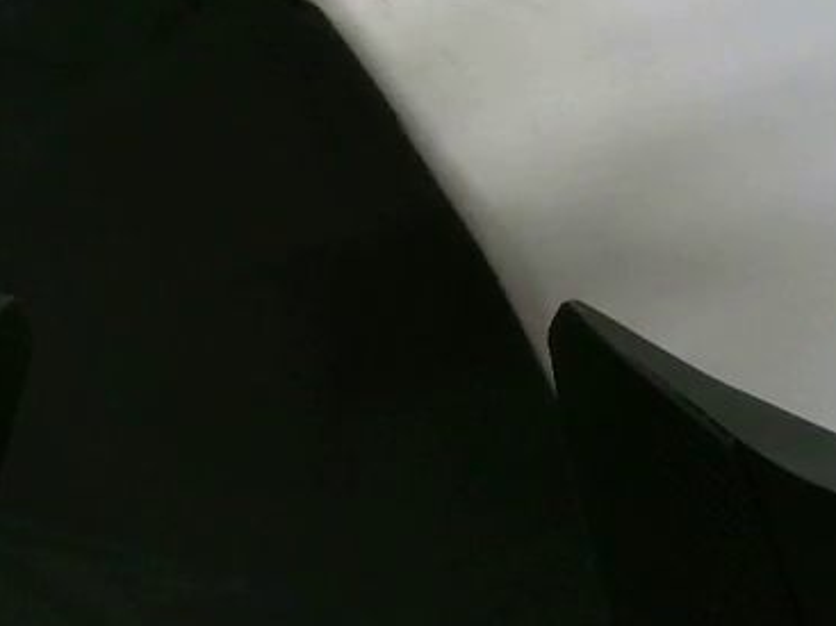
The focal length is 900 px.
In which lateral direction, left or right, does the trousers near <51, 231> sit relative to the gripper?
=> Left.
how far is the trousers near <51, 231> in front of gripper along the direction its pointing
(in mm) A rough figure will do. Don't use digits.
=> Ninety-two millimetres.
